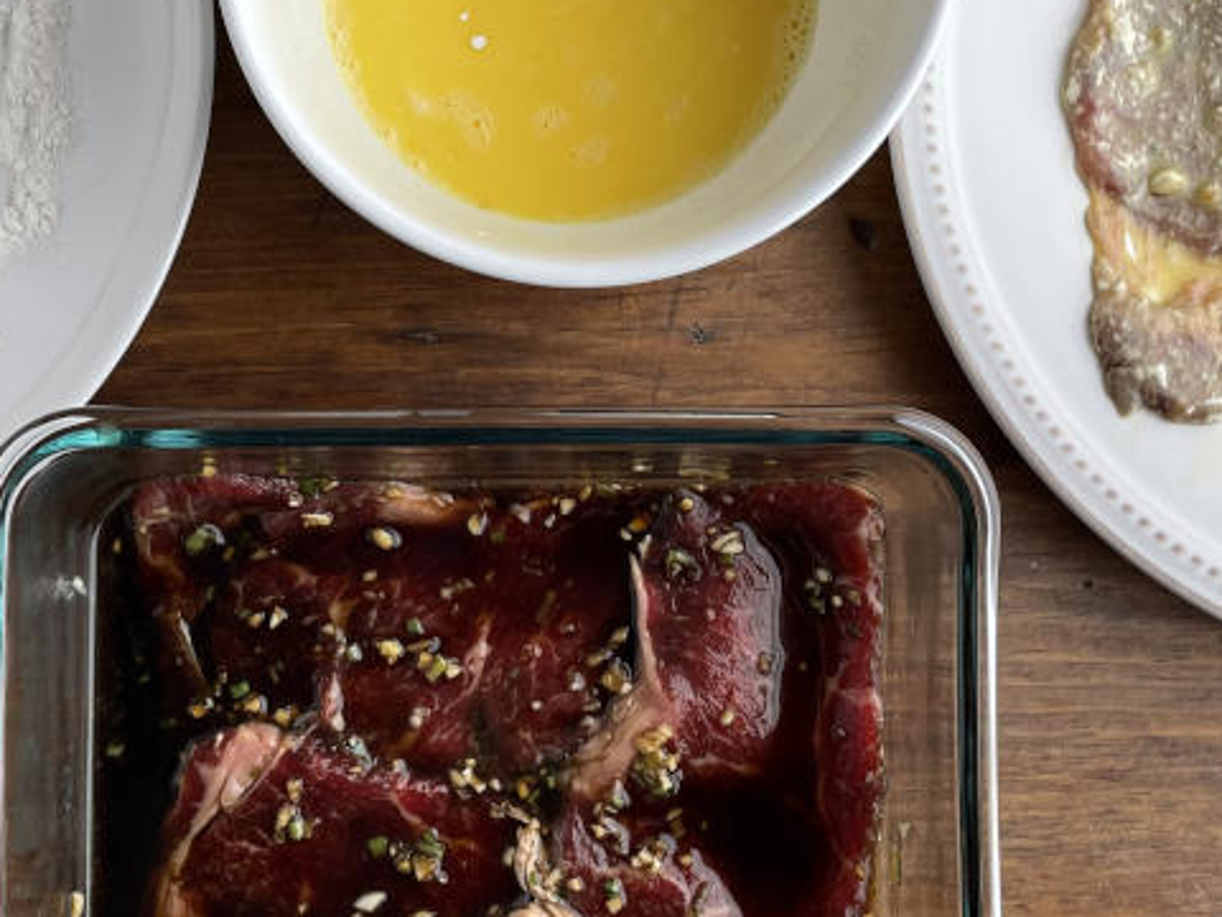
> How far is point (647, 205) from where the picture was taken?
47.2 cm.
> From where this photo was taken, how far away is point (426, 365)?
50.5 cm.
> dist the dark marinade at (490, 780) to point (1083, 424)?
15.4 cm.
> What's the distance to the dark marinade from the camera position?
46.4 cm.
